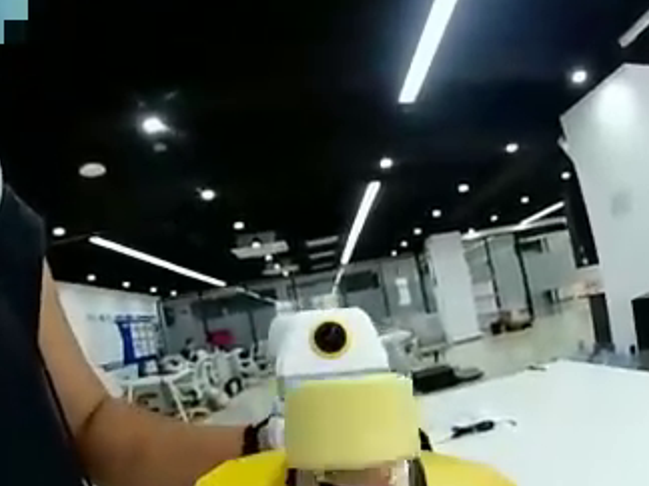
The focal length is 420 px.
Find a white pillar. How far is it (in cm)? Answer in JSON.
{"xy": [455, 297], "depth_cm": 534.1}
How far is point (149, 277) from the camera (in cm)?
549.1
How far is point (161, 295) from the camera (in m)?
5.847
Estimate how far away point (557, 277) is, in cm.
517.4
